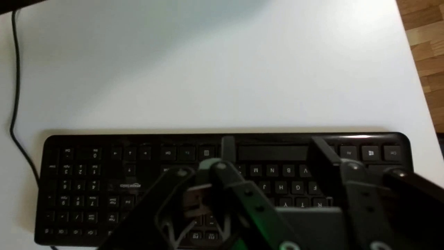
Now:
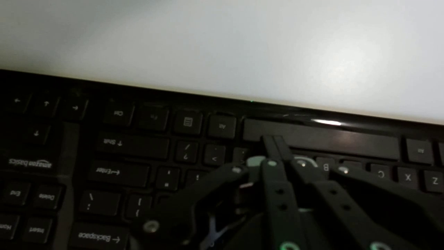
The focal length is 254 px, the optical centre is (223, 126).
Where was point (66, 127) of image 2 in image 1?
[143, 164]
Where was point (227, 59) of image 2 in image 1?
[225, 104]
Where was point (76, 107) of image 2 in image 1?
[145, 153]
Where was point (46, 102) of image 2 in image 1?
[129, 152]
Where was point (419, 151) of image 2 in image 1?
[348, 153]
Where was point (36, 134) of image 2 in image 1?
[129, 170]
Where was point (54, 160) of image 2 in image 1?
[141, 183]
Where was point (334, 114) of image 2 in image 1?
[294, 134]
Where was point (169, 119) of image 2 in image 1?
[196, 152]
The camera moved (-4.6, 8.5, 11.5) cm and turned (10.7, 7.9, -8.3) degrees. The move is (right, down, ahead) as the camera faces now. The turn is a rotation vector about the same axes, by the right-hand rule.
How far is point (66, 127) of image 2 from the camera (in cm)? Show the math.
Same point in image 1: (143, 164)
Lens distortion: small
Corrected for the turn = (143, 164) rotated by (-10.7, -7.9, 8.3) degrees = (89, 202)
Shift in y = 202 − 127 = 75 px
Pixels from centre = 202 − 126 = 76 px
Depth = (focal length × move down − pixels from centre × move ahead) ÷ shift = (254 × 8.5 − 76 × 11.5) ÷ 75 = (2159 − 874) ÷ 75 = 1285 ÷ 75 = 17.1 cm
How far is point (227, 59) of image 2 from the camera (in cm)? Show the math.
Same point in image 1: (225, 104)
Lens distortion: small
Corrected for the turn = (225, 104) rotated by (-10.7, -7.9, 8.3) degrees = (190, 149)
Shift in y = 149 − 59 = 90 px
Pixels from centre = 149 − 126 = 23 px
Depth = (focal length × move down − pixels from centre × move ahead) ÷ shift = (254 × 8.5 − 23 × 11.5) ÷ 90 = (2159 − 264.5) ÷ 90 = 1894.5 ÷ 90 = 21.1 cm
